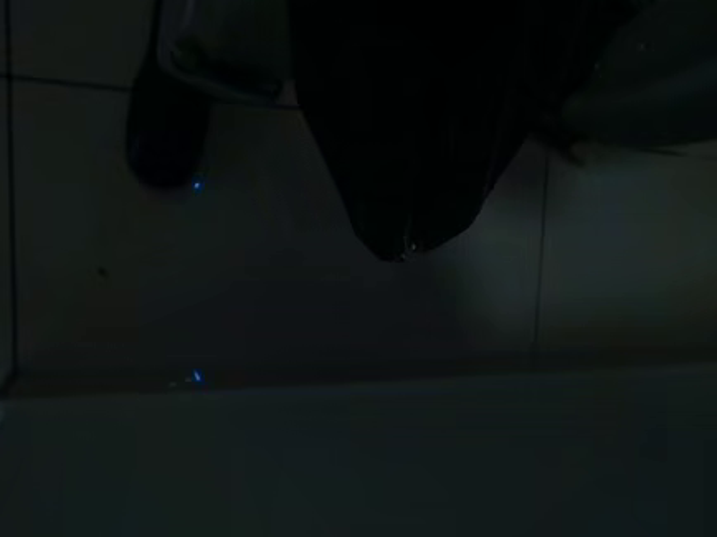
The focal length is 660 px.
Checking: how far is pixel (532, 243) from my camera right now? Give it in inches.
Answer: Approximately 30.5 inches.
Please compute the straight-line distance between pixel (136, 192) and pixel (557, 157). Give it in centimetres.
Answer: Looks like 46.8 centimetres.
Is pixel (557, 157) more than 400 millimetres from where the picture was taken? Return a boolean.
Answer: True
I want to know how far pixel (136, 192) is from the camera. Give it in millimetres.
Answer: About 628 millimetres from the camera.
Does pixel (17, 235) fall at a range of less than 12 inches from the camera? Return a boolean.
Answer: False
